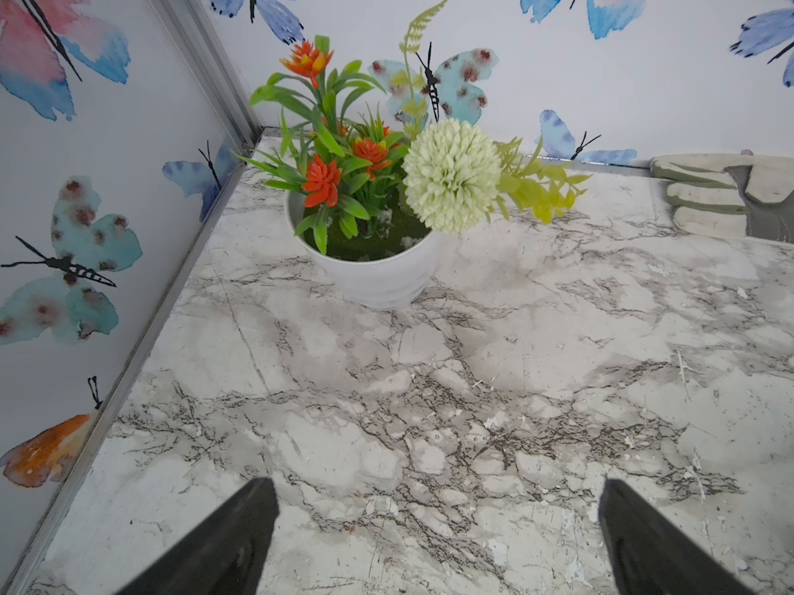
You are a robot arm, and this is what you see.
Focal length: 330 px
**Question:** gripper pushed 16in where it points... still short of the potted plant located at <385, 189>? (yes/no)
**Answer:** No

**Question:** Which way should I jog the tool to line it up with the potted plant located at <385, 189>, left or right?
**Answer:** Compared with the jaws, the potted plant located at <385, 189> is off to the left.

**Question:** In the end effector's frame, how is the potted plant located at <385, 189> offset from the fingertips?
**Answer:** The fingertips will meet the potted plant located at <385, 189> after a gripper-frame move of 1.3in to the left, 1.9in up and 7.0in forward.

